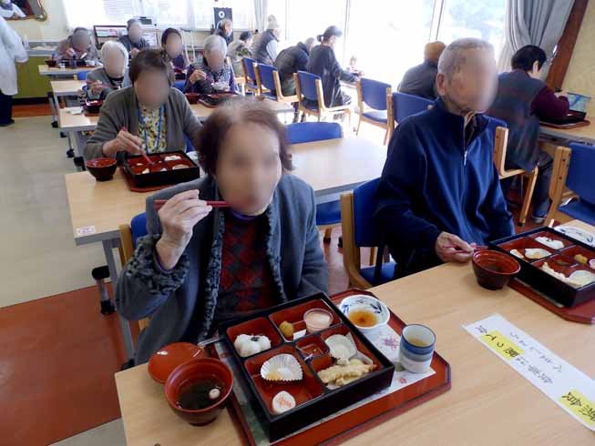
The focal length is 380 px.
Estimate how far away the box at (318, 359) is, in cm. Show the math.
Endpoints: (248, 406), (374, 344)
Physical size: about 28.5 cm
Size in pixels = sqrt((374 - 248)^2 + (406 - 344)^2) = 140 px
Depth = focal length * physical size / size in pixels = 380 * 28.5 / 140 = 77.4 cm
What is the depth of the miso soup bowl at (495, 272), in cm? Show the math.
Endpoints: (472, 268), (520, 268)
Physical size: about 13.0 cm
Size in pixels = 520 - 472 = 48 px
Depth = focal length * physical size / size in pixels = 380 * 13.0 / 48 = 102.9 cm
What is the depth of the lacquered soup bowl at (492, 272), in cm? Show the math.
Endpoints: (472, 268), (520, 268)
Physical size: about 13.0 cm
Size in pixels = 520 - 472 = 48 px
Depth = focal length * physical size / size in pixels = 380 * 13.0 / 48 = 102.9 cm
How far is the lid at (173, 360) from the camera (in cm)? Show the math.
Endpoints: (150, 377), (197, 345)
Physical size: about 11.2 cm
Size in pixels = sqrt((197 - 150)^2 + (377 - 345)^2) = 57 px
Depth = focal length * physical size / size in pixels = 380 * 11.2 / 57 = 74.7 cm
